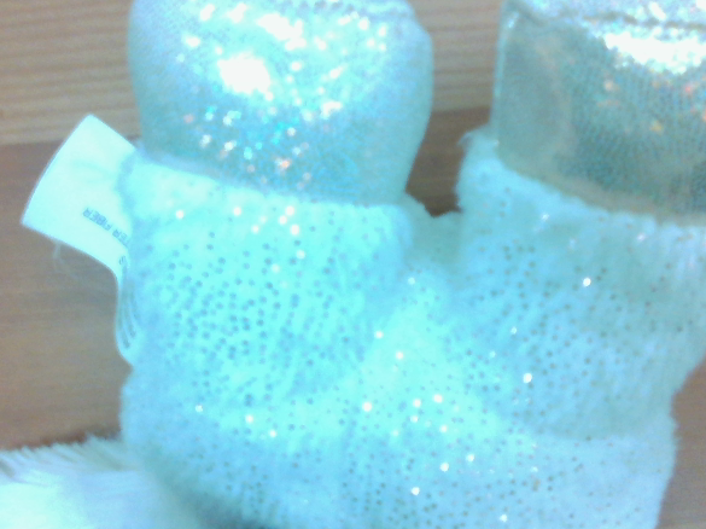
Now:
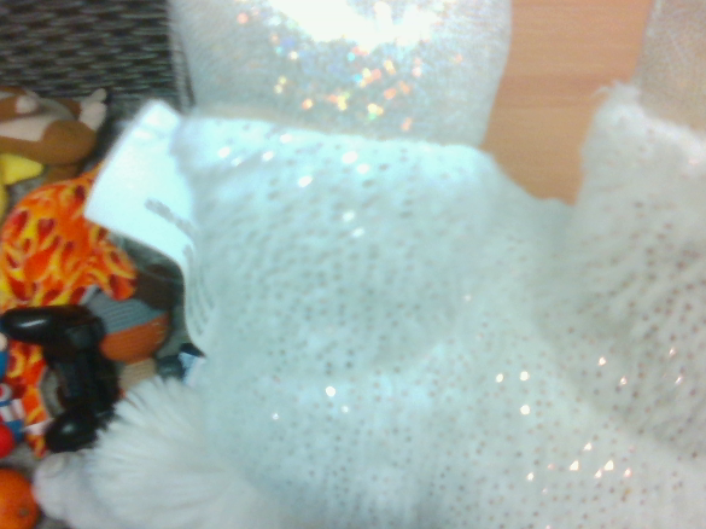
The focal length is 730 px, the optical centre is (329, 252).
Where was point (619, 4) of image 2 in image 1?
out of view
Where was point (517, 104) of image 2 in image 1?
out of view
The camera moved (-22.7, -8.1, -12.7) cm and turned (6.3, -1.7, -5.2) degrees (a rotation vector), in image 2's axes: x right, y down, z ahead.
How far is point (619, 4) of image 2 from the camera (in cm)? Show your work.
Same point in image 1: out of view, so can't triangulate
Depth by eye: about 31.8 cm
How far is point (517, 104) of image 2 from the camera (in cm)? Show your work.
Same point in image 1: out of view, so can't triangulate
Depth by eye: about 31.2 cm
